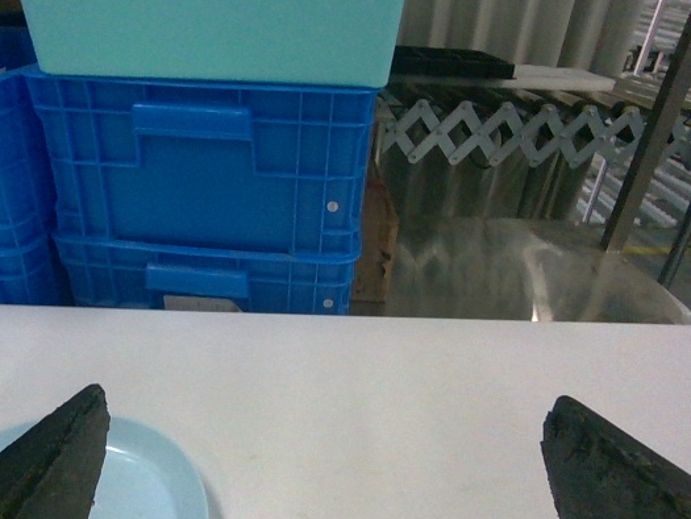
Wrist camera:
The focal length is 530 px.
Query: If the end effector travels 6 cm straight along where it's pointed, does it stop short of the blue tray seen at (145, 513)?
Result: Yes.
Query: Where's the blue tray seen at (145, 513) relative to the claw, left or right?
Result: left
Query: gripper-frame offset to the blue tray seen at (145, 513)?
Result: Left: 9.2 cm, down: 20.9 cm and forward: 12.9 cm.
